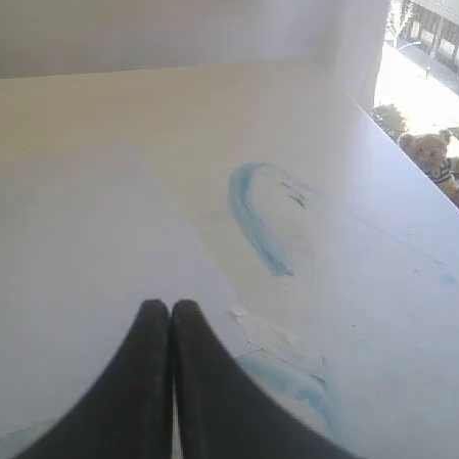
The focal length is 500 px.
How far does the paper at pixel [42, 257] sit to either side of the jaws?
Just about 8.7 centimeters left.
How far is the paper in front of your fingers, counting only the direction they point?
About 24.0 centimeters, forward only.
